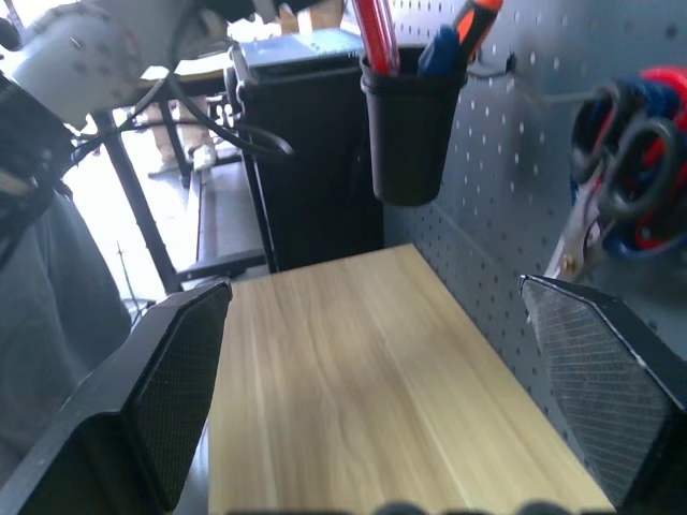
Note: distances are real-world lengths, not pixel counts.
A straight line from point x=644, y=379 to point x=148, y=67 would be 0.28 m long.
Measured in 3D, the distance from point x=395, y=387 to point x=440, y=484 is 0.10 m.
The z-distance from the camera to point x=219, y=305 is 0.10 m.
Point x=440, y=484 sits 0.32 m from the camera.
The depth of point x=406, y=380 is 0.41 m.
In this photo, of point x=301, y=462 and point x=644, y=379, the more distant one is point x=301, y=462.
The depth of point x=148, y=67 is 0.26 m.
